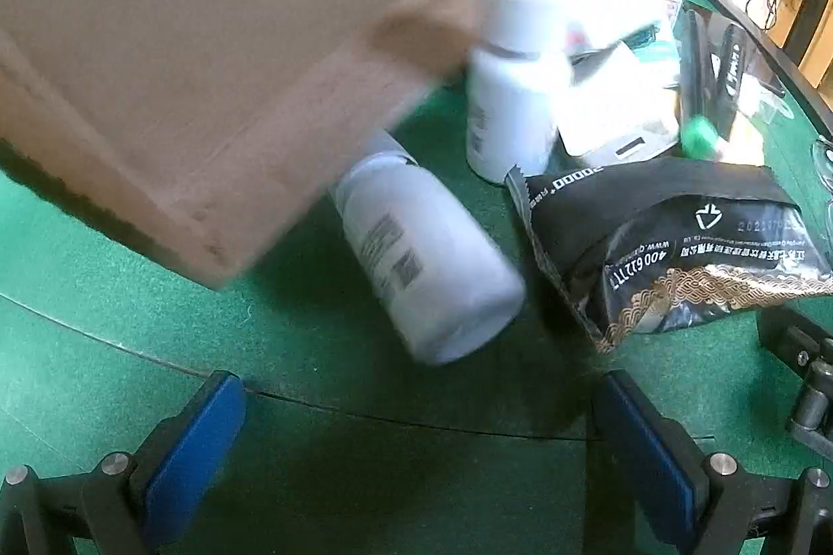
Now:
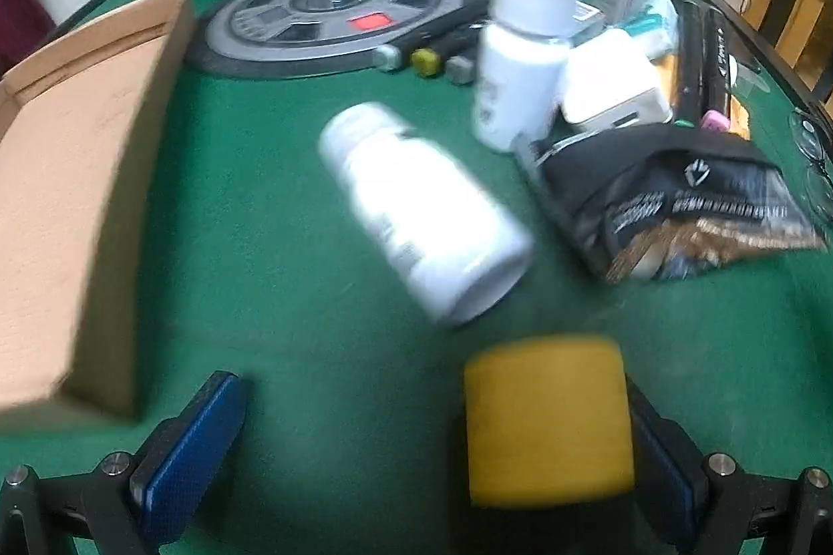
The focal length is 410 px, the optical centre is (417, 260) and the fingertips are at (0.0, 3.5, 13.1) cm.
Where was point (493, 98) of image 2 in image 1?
[482, 126]
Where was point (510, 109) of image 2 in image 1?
[500, 138]
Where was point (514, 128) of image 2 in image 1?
[506, 159]
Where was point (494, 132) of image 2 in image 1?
[486, 161]
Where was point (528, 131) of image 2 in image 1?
[522, 164]
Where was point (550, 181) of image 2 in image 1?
[543, 227]
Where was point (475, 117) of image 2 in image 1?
[467, 142]
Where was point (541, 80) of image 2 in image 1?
[531, 107]
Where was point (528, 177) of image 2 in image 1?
[521, 216]
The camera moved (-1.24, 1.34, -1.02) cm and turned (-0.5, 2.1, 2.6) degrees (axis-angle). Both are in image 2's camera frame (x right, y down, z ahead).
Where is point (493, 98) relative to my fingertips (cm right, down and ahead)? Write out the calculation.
Match in image 1: (482, 126)
Lens distortion: too large to triangulate
Depth ≈ 15.1 cm
Right of the camera ≈ 3.0 cm
Down from the camera ≈ -6.4 cm
Offset = (right, down, depth) - fingertips = (3.0, -6.4, 15.1) - (0.0, 3.5, 13.1) = (3.0, -9.9, 2.0) cm
Would the fingertips close on that exact spot? no
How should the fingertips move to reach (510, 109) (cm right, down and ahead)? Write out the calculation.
Match in image 1: (500, 138)
Lens distortion: small
Without the rotation = (500, 138) rotated by (0.5, -2.1, -2.6) degrees = (479, 132)
Parallax in x = 479 - 510 = -31 px
Pixels from centre = 479 - 417 = 62 px
Depth = (focal length * move right - pixels from centre * move ahead) / parallax = (410 * (-1.24) - 62 * (-1.02)) / (-31) = (-508.4 - (-63.24)) / (-31) = -445.16 / (-31) = 14.4 cm
Right of the camera ≈ 3.5 cm
Down from the camera ≈ -5.7 cm
Offset = (right, down, depth) - fingertips = (3.5, -5.7, 14.4) - (0.0, 3.5, 13.1) = (3.5, -9.2, 1.3) cm
Would the fingertips close on that exact spot? no
